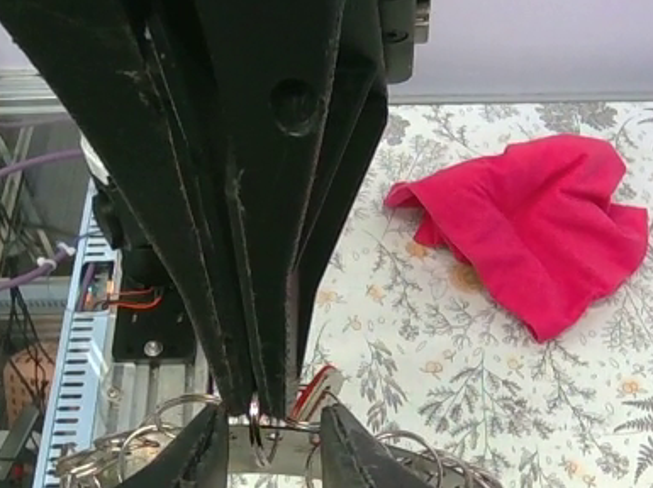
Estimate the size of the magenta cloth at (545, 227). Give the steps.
Real size: about 16.3 cm
Edge pixels: (481, 156), (608, 296)
Apparent size = sqrt((608 - 481)^2 + (296 - 156)^2) = 189 px
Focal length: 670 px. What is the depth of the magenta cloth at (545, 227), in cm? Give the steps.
Distance from the camera = focal length * real size / apparent size = 670 * 16.3 / 189 = 57.8 cm
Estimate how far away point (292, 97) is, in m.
0.100
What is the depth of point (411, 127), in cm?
72.1
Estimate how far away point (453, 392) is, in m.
0.544
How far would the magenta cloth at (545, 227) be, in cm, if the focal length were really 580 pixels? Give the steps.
Distance from the camera = focal length * real size / apparent size = 580 * 16.3 / 189 = 50.0 cm
